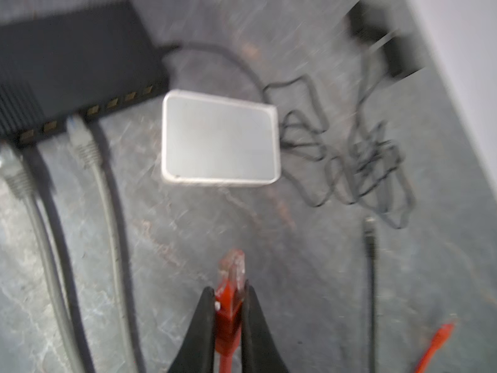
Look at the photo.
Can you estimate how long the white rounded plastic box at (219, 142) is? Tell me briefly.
Somewhere around 11 cm.
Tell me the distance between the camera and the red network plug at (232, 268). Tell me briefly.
9 cm or so.
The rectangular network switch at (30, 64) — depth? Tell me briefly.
Close to 14 cm.
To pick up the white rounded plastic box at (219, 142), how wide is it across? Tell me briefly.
7 cm wide.
